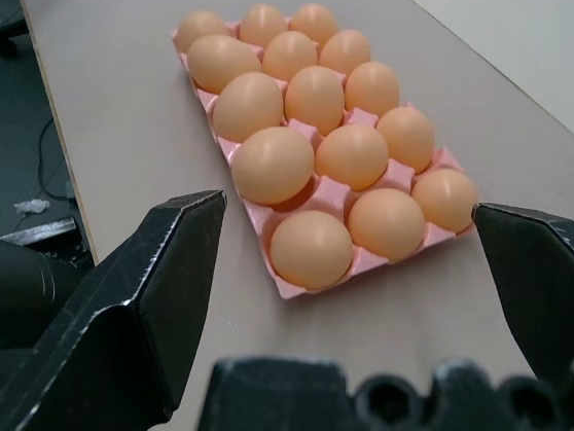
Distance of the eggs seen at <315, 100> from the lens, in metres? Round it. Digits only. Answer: 0.26
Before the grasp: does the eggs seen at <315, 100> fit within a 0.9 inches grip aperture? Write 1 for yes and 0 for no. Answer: 0
